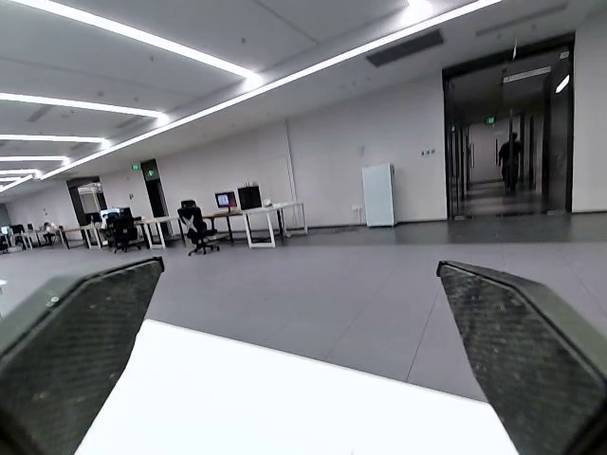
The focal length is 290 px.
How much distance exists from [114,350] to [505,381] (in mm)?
95

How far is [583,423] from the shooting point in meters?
0.046

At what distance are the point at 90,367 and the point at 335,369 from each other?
44.6 cm

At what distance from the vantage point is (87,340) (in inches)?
2.50

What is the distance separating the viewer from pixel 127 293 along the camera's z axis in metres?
0.078

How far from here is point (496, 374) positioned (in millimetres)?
69

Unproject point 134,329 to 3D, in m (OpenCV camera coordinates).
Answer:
(-0.047, 0.024, 0.081)

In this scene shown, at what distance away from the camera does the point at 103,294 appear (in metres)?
0.069

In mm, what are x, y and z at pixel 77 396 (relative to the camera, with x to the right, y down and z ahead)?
(-47, 32, 60)

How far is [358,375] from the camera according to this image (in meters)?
0.441

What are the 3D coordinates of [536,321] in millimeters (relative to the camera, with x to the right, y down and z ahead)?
(47, 15, 58)

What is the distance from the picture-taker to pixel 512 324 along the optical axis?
0.064m

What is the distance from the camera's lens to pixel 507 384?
0.066 metres

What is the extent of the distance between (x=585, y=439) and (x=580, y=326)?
19 millimetres

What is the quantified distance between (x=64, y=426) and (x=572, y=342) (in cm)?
9.7

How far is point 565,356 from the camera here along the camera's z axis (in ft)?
0.167

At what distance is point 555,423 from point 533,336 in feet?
0.051
